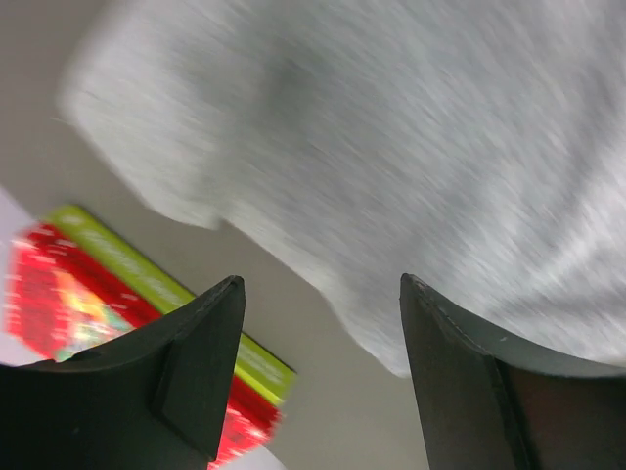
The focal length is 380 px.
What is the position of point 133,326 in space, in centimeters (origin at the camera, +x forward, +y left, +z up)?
(23.3, 11.3, -5.6)

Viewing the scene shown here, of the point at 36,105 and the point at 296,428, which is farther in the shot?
the point at 296,428

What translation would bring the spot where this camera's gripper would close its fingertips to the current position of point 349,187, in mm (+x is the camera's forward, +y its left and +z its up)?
(28, -14, 41)

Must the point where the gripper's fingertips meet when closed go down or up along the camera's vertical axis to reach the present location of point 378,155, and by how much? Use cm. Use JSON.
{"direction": "up", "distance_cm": 5.4}

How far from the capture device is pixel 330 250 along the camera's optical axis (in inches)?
7.85

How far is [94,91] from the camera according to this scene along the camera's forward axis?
8.20 inches

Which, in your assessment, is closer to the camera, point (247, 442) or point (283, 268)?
point (283, 268)

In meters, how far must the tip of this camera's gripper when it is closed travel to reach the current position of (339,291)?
0.07

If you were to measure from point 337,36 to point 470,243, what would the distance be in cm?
10.0

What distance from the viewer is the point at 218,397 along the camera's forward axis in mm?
114

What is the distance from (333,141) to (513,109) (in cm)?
7.1

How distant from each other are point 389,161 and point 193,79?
101mm

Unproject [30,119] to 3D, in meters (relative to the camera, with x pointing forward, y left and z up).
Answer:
(0.241, 0.183, 0.074)

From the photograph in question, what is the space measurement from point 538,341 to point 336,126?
13.2 cm

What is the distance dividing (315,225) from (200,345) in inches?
4.23

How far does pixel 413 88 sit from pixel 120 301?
20.8 centimetres

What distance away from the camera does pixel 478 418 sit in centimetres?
7.4

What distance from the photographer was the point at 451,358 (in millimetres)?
90

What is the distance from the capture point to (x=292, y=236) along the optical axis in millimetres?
205

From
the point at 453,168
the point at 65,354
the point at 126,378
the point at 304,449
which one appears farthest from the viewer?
the point at 304,449

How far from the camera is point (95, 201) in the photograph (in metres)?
0.26

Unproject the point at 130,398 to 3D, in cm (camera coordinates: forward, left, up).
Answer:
(6.4, 3.2, -2.7)

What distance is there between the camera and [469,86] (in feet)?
0.45

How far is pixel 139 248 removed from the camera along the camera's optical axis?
0.866 ft

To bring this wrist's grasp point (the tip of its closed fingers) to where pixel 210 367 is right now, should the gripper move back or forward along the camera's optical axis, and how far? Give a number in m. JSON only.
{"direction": "back", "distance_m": 0.042}

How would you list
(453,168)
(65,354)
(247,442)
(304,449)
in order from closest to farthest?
1. (453,168)
2. (247,442)
3. (65,354)
4. (304,449)
